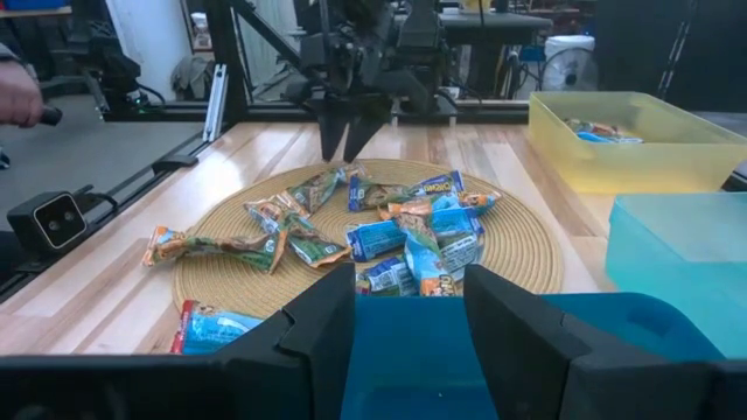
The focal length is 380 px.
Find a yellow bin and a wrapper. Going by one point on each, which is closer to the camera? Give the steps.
Yellow bin: pixel (689, 156), depth ≈ 43.1 cm
Wrapper: pixel (172, 244), depth ≈ 34.6 cm
Depths: 34.6 < 43.1
Closer to the camera: wrapper
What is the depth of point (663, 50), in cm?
268.3
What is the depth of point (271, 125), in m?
0.733
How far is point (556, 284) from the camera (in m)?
0.312
